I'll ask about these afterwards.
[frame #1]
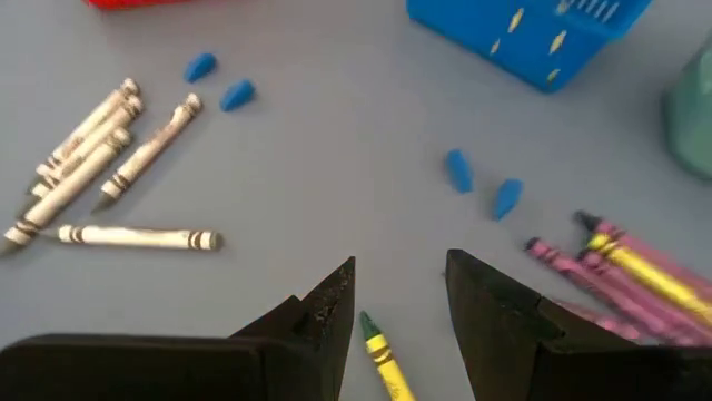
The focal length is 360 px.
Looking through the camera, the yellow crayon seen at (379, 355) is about 157 mm away.
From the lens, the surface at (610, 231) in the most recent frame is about 186 mm away.
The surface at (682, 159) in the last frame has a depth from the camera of 213 mm.
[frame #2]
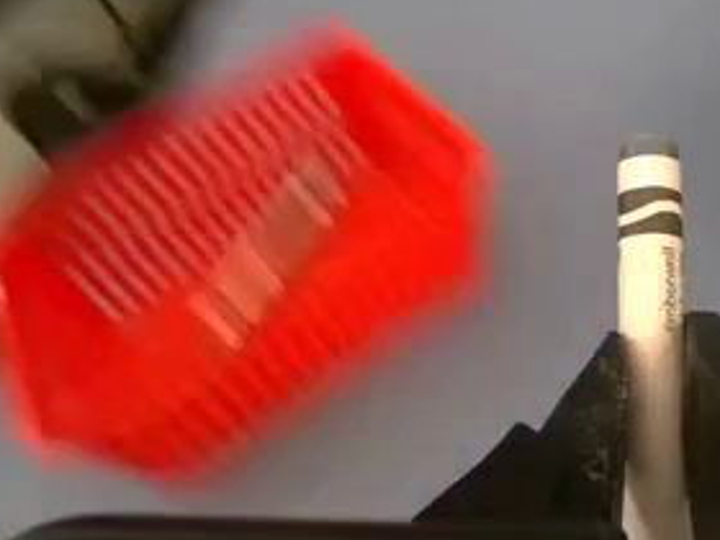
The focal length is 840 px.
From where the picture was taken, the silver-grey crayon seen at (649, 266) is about 99 mm away.
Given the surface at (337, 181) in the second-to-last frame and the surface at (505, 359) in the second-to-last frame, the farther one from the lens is the surface at (337, 181) in the second-to-last frame.
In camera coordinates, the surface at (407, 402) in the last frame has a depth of 276 mm.
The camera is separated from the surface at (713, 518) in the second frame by 69 mm.
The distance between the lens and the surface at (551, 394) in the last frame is 256 mm.
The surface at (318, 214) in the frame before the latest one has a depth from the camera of 195 mm.
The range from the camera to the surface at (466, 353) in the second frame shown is 278 mm.
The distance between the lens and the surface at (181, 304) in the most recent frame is 336 mm.
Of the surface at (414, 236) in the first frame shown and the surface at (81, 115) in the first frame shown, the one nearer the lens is the surface at (414, 236) in the first frame shown.
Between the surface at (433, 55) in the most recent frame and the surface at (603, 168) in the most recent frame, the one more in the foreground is the surface at (603, 168) in the most recent frame.
